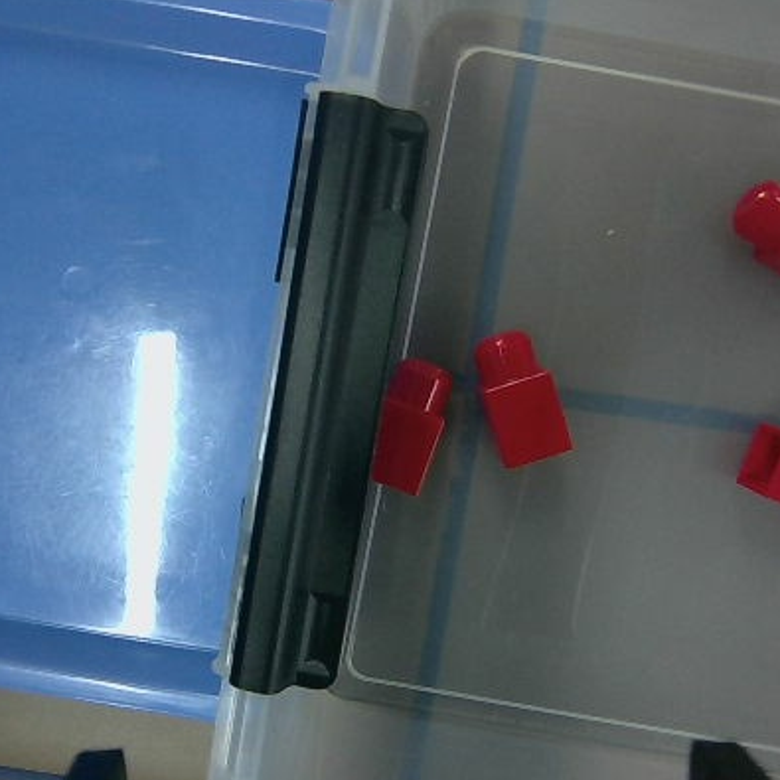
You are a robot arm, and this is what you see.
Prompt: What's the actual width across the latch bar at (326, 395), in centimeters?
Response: 3.3

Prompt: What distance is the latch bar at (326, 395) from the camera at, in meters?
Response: 0.273

